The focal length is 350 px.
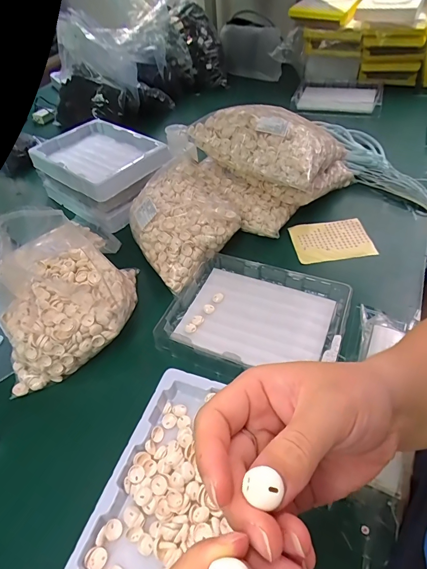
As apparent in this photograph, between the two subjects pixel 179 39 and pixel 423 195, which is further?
pixel 179 39

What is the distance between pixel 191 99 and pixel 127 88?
33.3cm

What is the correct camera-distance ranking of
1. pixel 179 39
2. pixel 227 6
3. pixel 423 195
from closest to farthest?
pixel 423 195, pixel 179 39, pixel 227 6

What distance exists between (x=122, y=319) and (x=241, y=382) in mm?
291

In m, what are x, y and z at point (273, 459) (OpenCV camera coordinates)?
(0.025, 0.074, 0.148)

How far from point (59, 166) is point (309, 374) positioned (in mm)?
616

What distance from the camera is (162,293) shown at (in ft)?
1.728

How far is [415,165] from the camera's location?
3.026ft

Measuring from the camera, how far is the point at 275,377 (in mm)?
185

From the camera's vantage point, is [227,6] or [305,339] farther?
[227,6]

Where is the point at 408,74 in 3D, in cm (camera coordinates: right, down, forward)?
(56.9, -61.2, 102.6)

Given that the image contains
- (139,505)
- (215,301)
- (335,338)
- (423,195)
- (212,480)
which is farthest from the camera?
(423,195)

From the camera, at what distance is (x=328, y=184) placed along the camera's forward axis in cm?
61.4

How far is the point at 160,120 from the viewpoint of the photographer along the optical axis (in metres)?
1.034

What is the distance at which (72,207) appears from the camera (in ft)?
2.299

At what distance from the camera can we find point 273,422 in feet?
0.594

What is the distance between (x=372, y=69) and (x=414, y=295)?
35.72 inches

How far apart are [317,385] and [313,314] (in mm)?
305

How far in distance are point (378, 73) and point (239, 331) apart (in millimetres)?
1020

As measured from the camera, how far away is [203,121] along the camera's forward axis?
62.8 cm

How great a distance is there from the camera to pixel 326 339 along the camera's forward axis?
44.9 cm

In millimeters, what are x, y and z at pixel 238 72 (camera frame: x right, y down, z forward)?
(95, -811, 1344)

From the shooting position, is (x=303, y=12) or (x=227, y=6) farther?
(x=227, y=6)
